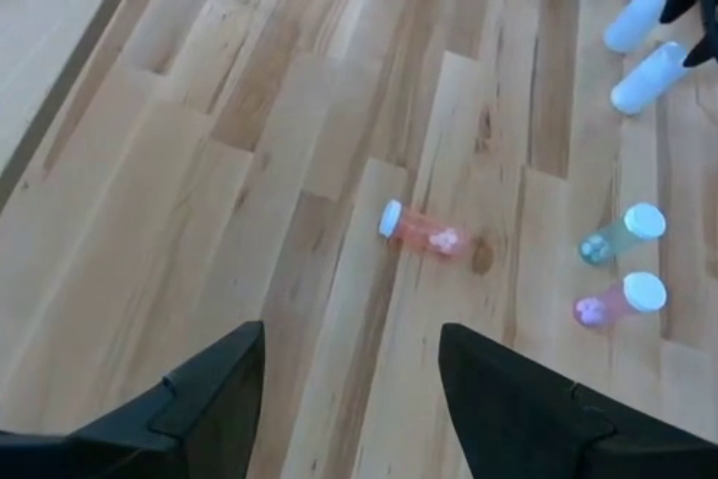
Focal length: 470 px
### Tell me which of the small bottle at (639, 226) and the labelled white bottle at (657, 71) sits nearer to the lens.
the small bottle

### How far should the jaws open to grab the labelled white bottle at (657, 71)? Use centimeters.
3.5 centimeters

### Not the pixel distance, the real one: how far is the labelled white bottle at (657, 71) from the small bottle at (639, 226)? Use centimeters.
18.2 centimeters

